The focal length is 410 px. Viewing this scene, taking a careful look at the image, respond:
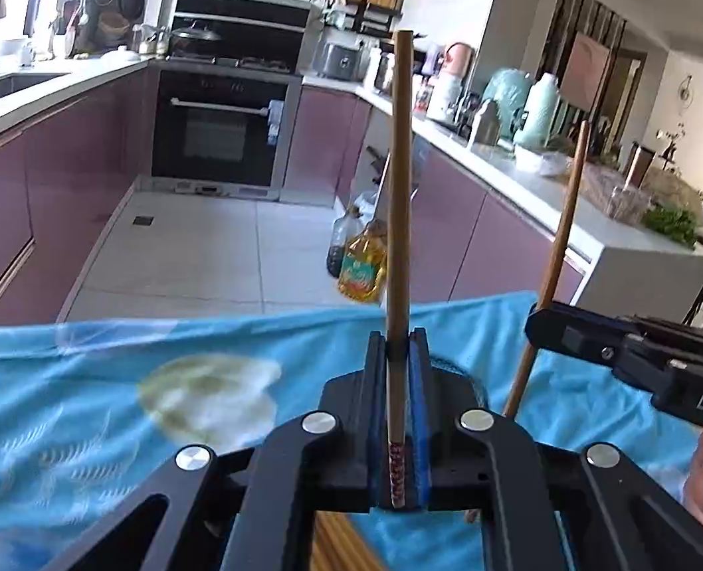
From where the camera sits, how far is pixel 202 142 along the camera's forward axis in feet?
7.174

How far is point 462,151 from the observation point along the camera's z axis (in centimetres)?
114.1

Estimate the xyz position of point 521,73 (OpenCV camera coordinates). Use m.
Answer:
(0.719, -0.903, 1.473)

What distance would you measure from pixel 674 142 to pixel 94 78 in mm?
5194

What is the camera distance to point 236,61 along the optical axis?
202.8 cm

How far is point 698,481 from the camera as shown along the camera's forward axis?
5.38 inches

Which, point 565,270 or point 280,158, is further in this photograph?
point 280,158

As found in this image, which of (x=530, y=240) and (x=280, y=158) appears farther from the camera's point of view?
(x=280, y=158)

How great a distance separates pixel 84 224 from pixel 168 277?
441 mm

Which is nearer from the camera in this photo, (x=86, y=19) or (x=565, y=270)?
(x=565, y=270)

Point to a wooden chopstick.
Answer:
[400,222]

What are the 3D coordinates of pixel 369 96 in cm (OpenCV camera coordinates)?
(7.8, -97.5, 196.2)

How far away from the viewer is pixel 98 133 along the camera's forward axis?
1372 mm

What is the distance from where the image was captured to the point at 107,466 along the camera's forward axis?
0.835 ft

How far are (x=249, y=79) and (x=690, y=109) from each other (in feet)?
15.098

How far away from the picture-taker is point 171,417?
31.4 cm

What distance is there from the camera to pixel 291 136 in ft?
7.471

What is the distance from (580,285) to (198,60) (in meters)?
2.201
